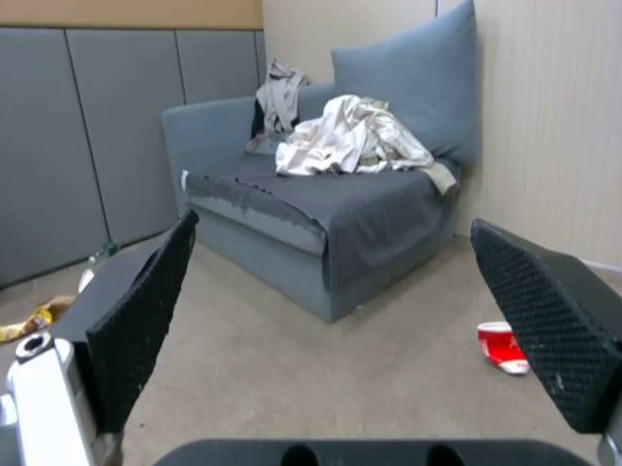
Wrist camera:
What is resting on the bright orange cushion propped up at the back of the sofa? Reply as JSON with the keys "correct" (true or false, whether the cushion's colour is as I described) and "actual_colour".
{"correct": false, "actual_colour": "blue-grey"}
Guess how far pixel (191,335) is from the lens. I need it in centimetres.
99.7 centimetres.
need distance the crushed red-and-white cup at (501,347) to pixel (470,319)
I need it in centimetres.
17.6 centimetres.
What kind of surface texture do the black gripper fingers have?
Their inner faces have a fine, bumpy, grid-like texture.
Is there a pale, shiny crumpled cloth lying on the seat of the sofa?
Yes, there is.
